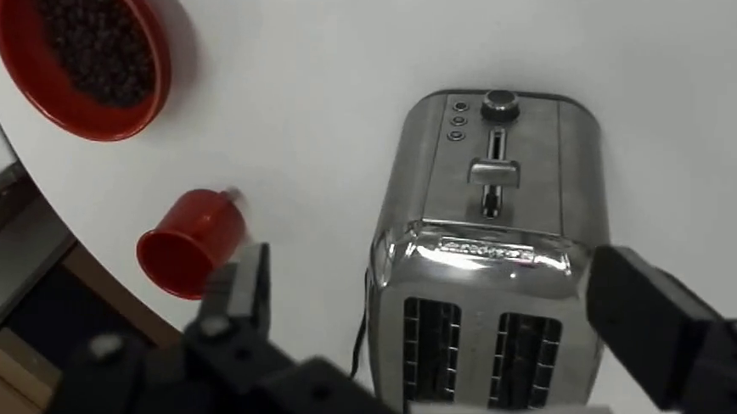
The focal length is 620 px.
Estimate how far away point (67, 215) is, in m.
0.773
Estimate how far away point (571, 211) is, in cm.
39.2
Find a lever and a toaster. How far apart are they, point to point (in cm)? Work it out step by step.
Lever: pixel (494, 173), depth ≈ 40.9 cm
Toaster: pixel (483, 293), depth ≈ 38.2 cm
Offset across the image ≈ 7.6 cm
Depth offset = 40.9 − 38.2 = 2.7 cm
Total distance = √(offset across the image² + depth offset²) = √(7.6² + 2.7²) = 8.1 cm
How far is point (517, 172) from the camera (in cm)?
41.1
